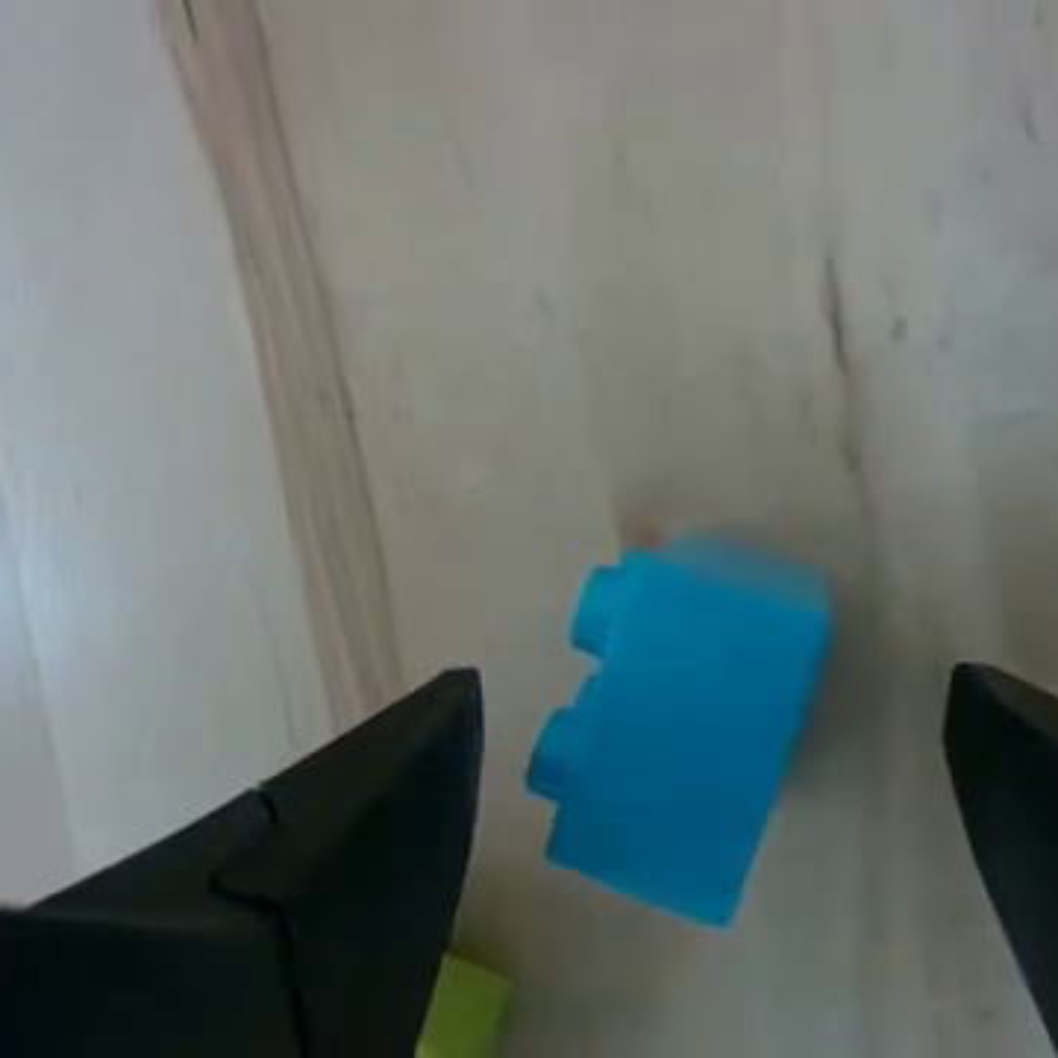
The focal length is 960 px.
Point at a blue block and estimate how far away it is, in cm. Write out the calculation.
Location: (686, 730)
Endpoints: (580, 691), (788, 755)
Size in pixels = sqrt((788 - 580)^2 + (755 - 691)^2) = 218 px
Physical size: about 2.1 cm
Depth = focal length * physical size / size in pixels = 960 * 2.1 / 218 = 9.2 cm
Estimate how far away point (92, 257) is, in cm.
13.1
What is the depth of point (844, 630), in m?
0.118
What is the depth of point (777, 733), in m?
0.088
